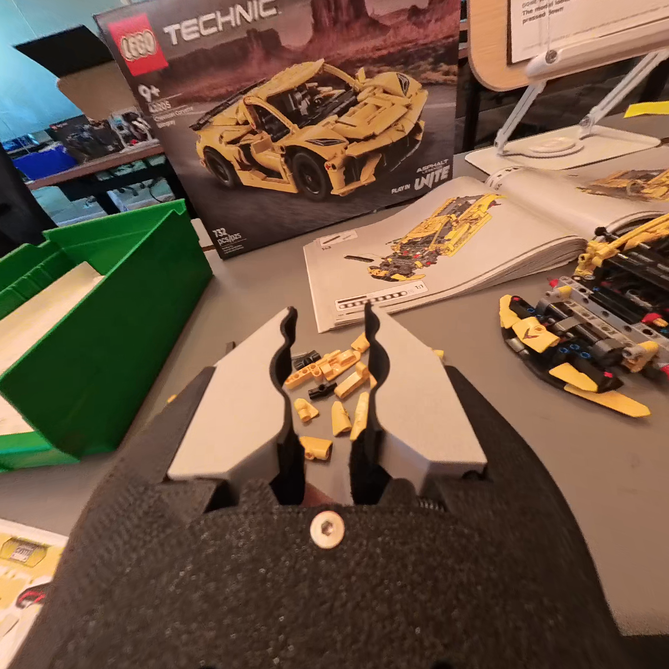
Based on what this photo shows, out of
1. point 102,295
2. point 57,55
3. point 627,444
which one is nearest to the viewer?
point 627,444

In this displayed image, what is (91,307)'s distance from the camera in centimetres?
21.5

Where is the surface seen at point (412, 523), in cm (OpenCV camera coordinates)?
(1.4, 3.4, 5.1)

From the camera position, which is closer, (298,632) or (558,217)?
(298,632)

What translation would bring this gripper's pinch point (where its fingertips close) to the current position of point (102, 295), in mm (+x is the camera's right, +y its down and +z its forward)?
(-186, -17, 73)

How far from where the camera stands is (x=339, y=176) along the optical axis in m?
0.399

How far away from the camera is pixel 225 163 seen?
36.1 centimetres

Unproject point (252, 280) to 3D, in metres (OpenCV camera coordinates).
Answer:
(-0.111, -0.073, 0.380)

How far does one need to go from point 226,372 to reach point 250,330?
0.733 ft

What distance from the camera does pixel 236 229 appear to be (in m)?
0.413

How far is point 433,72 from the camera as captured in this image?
0.351 metres

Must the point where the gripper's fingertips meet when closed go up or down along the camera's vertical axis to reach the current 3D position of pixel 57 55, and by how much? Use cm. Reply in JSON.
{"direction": "up", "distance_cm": 116.3}

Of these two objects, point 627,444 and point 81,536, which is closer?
point 81,536

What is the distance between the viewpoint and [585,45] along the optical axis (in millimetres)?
303

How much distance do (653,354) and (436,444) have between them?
0.647ft

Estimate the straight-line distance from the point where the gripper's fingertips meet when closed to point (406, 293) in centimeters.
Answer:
15.7

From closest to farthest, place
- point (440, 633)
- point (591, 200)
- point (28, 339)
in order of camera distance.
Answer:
1. point (440, 633)
2. point (591, 200)
3. point (28, 339)

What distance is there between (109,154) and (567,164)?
2.196 meters

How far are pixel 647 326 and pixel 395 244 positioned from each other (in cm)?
24.4

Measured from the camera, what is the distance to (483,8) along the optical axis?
0.313 m

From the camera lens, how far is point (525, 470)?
6.3 cm

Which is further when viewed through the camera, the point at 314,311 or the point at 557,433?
the point at 314,311

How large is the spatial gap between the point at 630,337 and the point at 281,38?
0.426 m

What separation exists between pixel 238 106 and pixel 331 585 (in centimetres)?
43.5

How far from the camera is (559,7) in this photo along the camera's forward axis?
30.6 centimetres

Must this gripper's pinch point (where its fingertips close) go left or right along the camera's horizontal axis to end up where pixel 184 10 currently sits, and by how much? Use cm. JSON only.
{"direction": "left", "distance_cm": 14.9}

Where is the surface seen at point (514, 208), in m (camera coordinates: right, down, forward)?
(0.197, -0.137, 0.307)
